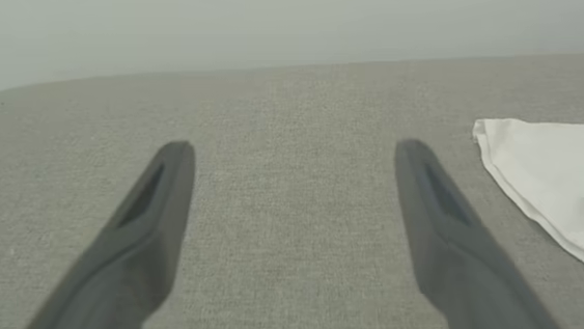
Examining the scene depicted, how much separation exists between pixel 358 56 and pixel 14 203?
1.473 feet

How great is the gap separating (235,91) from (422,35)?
30.5 centimetres

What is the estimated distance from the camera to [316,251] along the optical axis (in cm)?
27.3

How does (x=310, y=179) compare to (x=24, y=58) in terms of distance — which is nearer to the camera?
(x=310, y=179)

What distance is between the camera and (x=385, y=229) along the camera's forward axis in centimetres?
28.0

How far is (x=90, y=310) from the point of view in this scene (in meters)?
0.07

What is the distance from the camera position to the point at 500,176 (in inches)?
11.95

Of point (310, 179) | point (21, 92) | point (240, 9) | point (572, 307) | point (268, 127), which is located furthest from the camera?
point (240, 9)

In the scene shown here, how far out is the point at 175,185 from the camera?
96 mm

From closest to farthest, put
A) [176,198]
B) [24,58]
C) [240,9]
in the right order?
[176,198] < [240,9] < [24,58]

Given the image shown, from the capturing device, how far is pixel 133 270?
8.0cm

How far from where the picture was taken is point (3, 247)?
30.2cm

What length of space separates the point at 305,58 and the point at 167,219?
1.957 ft

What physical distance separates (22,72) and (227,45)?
11.66 inches

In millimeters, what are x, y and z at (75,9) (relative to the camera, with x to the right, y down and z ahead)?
(-282, -201, 652)

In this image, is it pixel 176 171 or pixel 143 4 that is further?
pixel 143 4

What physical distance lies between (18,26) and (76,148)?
1.291 feet

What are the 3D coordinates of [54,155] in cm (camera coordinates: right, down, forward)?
(-17.5, -0.8, 38.0)

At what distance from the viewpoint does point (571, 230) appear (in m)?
0.26

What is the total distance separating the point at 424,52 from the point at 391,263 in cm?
45.0

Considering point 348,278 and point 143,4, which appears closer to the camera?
point 348,278

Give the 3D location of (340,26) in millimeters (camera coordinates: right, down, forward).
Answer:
(62, -178, 636)

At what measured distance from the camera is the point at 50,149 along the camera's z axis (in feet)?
1.28
